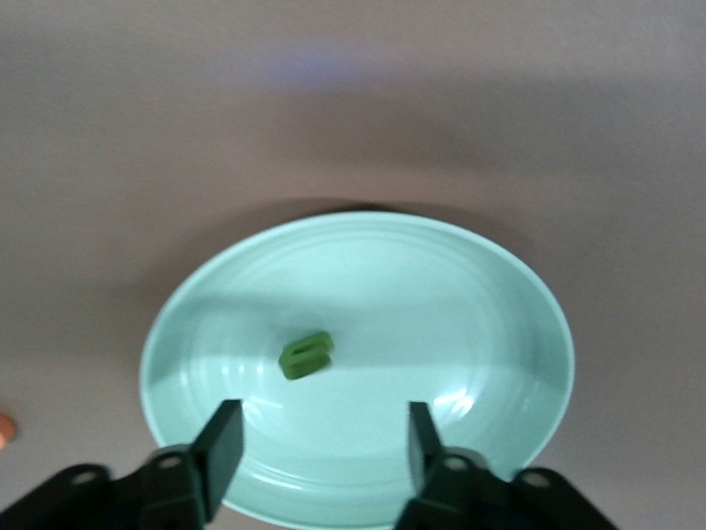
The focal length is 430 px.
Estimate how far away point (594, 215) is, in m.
0.188
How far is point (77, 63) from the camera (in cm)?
14.8
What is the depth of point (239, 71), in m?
0.152
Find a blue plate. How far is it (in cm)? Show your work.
Position in the image: (437, 319)
Edges: (166, 444), (547, 288)
Span in pixels = sqrt((547 - 166)**2 + (444 - 288)**2) = 412 px
True span ~ 18.8 cm
Distance = focal length * true span / span in pixels = 430 * 18.8 / 412 = 19.6 cm
